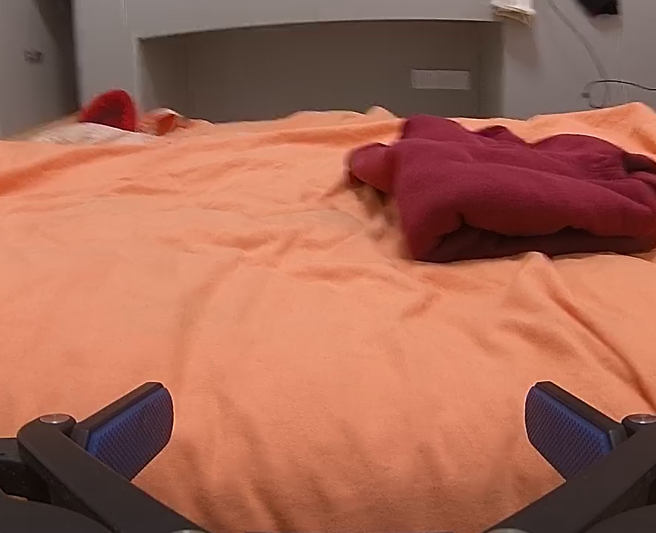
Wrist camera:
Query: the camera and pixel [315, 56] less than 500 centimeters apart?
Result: Yep.
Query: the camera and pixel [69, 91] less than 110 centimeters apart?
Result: Nope.
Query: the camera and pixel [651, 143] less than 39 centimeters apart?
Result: Nope.
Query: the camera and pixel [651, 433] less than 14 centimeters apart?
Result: Yep.
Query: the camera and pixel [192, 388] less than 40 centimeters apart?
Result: Yep.
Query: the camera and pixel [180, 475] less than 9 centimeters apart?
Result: Nope.
